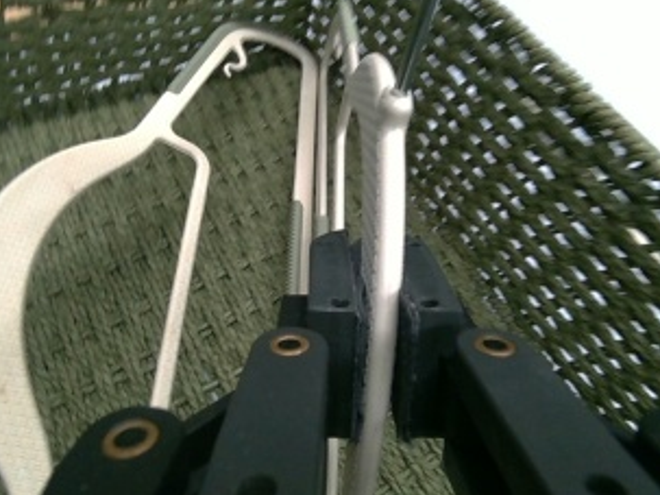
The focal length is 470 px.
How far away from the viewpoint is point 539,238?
0.696 ft

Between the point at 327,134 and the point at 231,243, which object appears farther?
the point at 327,134

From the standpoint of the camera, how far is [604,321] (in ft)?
0.648

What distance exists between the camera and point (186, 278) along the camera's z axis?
225 millimetres

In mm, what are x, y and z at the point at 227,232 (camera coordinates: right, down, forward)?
(-54, -8, 245)

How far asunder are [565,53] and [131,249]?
0.379 metres

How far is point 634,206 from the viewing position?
0.555 feet

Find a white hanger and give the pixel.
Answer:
(377,179)

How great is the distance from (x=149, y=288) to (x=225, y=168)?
3.18 inches

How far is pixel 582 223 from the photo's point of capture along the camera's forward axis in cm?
19.0

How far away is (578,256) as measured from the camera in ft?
0.649

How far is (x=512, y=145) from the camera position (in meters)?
0.205

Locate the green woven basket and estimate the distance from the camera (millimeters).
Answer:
(563,201), 194 millimeters

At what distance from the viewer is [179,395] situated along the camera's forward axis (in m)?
0.201

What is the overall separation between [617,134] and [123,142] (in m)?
0.179

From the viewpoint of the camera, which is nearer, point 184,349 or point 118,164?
point 118,164

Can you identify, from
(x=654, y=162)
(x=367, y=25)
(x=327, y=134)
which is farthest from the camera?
(x=327, y=134)

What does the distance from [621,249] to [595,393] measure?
0.074 m

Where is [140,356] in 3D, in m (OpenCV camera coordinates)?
(-0.084, 0.048, 0.205)
